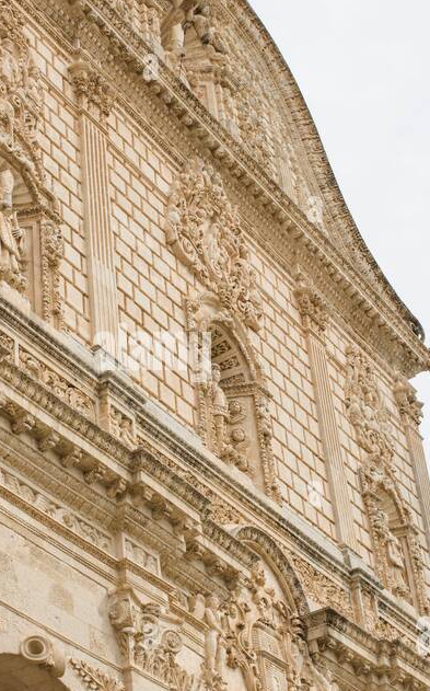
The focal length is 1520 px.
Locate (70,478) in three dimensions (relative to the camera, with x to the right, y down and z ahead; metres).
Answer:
(-1.19, 1.09, 12.48)

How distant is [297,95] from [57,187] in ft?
31.0

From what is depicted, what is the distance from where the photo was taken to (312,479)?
1864 cm

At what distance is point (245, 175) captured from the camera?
65.4 ft

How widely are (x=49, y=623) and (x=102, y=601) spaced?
0.83 metres

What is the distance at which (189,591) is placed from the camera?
13.7 m

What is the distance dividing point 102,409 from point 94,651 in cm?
249

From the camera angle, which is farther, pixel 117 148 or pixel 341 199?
pixel 341 199

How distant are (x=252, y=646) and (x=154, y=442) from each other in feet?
7.07

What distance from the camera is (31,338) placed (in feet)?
43.4

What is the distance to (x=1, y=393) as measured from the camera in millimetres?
11749

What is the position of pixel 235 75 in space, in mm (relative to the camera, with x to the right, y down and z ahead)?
(302, -3978, 22670)

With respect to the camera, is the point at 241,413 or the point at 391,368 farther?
the point at 391,368

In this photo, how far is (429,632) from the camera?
772 inches

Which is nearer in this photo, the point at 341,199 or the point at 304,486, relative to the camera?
the point at 304,486

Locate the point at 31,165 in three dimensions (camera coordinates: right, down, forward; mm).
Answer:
(-1833, -1787, 15213)

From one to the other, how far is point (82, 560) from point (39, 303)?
9.28 feet

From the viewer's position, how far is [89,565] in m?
12.5

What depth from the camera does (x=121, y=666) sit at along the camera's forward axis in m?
12.3

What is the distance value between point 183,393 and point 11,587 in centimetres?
511

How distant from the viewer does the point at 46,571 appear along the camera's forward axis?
1197 cm
